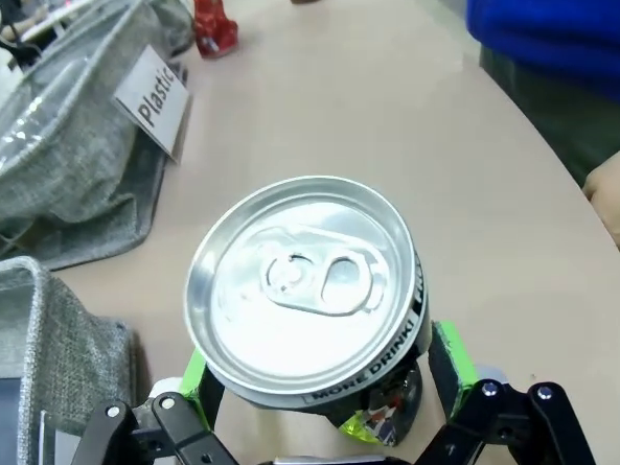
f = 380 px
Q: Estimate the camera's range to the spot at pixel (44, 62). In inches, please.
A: The camera is 14.9 in from the spot at pixel (44, 62).
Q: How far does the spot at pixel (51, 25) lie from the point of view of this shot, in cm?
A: The depth is 159.9 cm.
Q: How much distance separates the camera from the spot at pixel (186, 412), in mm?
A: It's about 87 mm away.
